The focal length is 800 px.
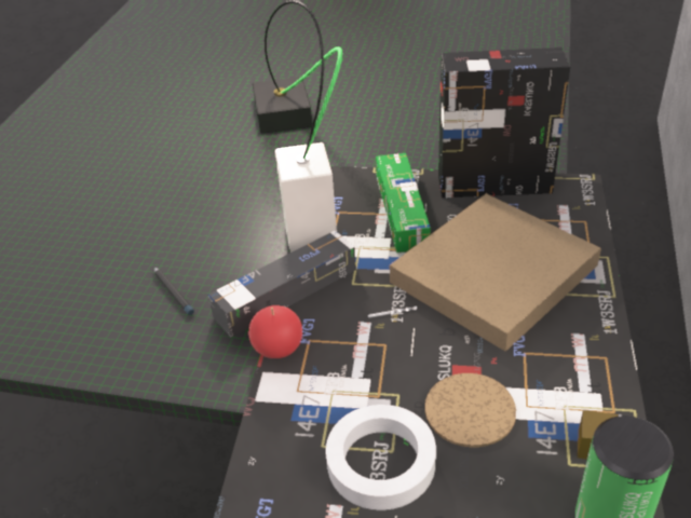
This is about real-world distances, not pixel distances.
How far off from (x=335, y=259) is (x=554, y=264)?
0.27m

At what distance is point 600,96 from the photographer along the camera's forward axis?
2543mm

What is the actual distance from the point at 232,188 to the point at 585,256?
1.722 ft

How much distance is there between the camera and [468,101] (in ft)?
3.46

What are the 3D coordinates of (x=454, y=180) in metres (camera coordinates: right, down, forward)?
(0.155, -0.112, 1.136)

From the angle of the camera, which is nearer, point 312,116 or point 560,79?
point 560,79

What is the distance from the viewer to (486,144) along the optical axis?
1.10 metres

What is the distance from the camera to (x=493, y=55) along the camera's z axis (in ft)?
3.46

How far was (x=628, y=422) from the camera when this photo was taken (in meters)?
0.69

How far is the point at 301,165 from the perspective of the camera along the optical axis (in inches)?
39.73

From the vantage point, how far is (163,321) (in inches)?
39.19

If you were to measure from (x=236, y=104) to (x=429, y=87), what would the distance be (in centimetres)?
33.8

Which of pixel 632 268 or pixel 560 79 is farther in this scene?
pixel 632 268

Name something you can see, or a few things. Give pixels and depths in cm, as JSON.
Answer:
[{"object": "box", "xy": [495, 270], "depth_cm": 98.6}, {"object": "coaster", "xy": [470, 410], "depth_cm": 85.7}, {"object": "can", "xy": [624, 469], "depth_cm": 65.5}]

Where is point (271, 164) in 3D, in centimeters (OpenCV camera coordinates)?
(-11.5, -14.7, 124.8)

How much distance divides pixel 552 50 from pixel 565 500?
58.8 centimetres

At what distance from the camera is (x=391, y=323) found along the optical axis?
0.97 meters

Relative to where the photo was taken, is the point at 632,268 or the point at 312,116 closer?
the point at 312,116
